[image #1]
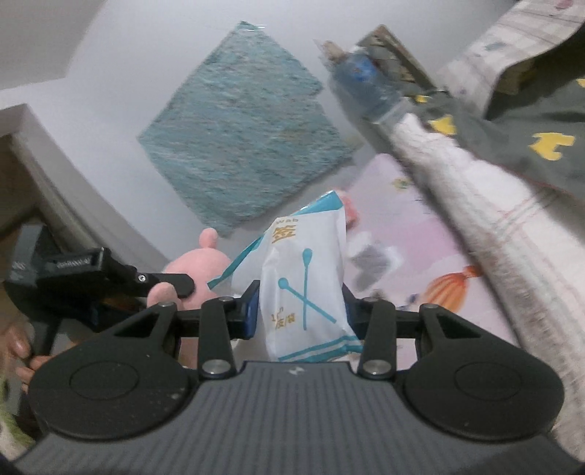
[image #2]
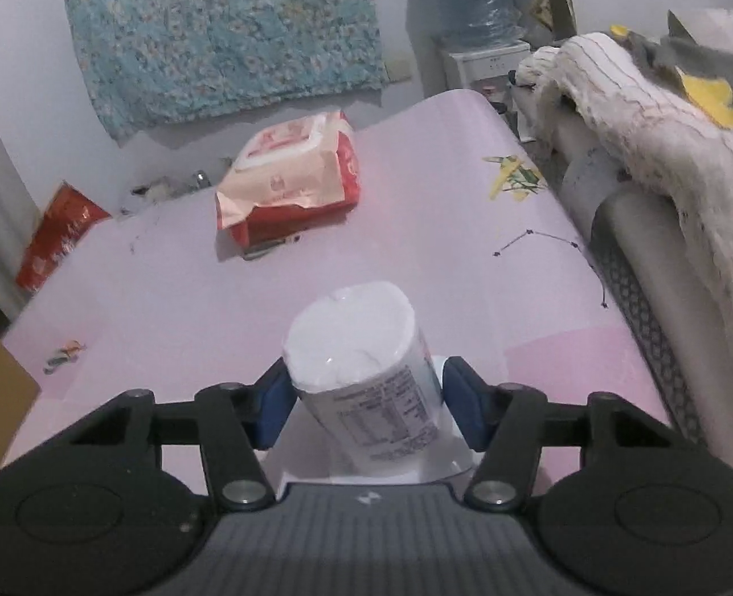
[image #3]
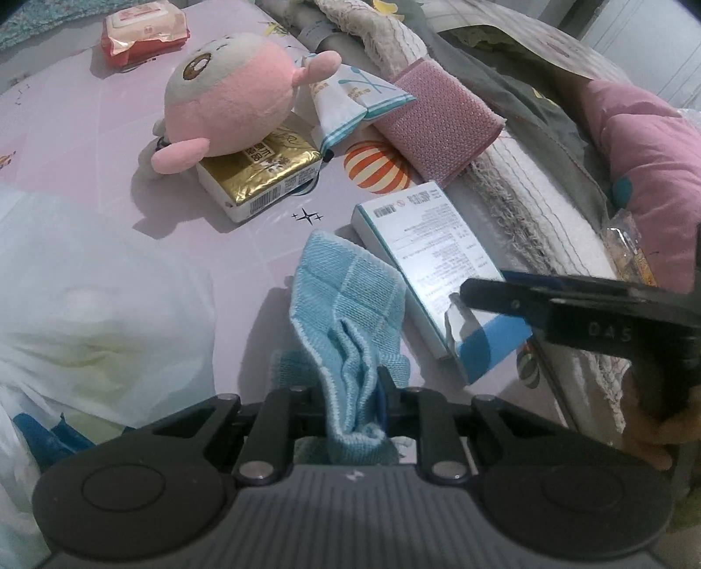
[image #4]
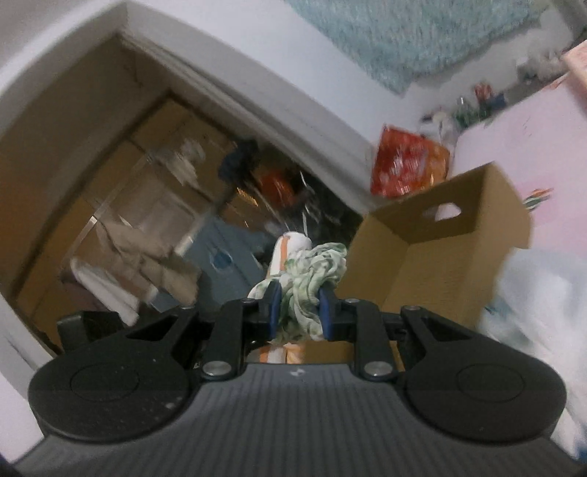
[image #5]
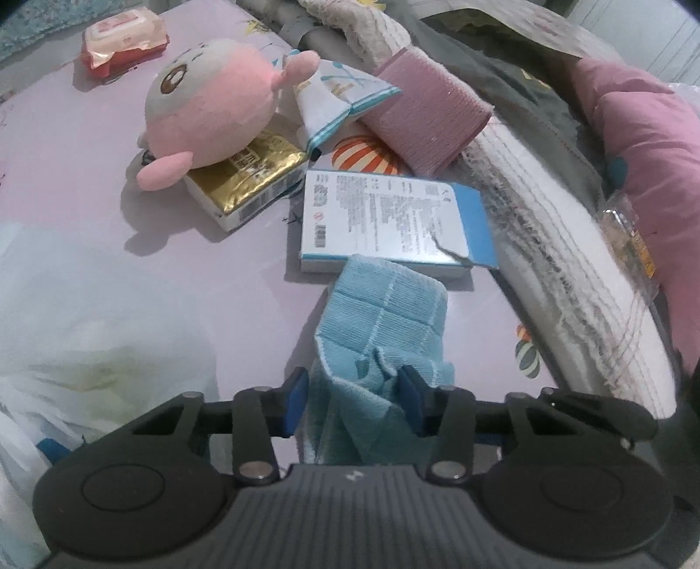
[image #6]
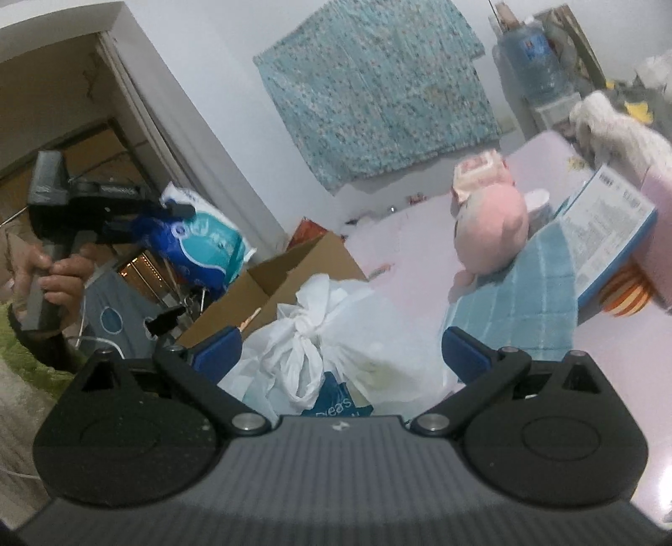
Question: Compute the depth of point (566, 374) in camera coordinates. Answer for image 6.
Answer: 7 cm.

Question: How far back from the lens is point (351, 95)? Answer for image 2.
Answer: 133 cm.

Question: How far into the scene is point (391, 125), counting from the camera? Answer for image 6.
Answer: 160 cm.

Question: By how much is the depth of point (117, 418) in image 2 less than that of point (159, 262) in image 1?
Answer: 184 cm.

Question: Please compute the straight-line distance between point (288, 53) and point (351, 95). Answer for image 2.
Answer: 26 cm.

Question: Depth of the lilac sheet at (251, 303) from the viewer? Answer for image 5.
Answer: 19 cm.

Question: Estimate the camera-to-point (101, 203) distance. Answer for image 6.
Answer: 24 cm.

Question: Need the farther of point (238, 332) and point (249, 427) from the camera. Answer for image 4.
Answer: Point (238, 332).

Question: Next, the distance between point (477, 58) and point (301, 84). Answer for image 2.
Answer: 59 cm.

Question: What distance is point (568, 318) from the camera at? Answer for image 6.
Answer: 20 cm.

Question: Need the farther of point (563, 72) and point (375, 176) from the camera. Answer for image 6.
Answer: Point (375, 176).

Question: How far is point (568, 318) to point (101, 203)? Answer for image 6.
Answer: 43 cm.

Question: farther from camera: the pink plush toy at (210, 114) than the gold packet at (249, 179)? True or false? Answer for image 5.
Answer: False.

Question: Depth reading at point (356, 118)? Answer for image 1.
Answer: 151 cm.

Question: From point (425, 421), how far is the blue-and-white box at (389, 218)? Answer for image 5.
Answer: 14 cm.

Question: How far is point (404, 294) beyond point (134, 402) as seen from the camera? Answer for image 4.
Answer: 45 cm.

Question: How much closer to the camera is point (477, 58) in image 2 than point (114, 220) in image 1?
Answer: 69 cm.

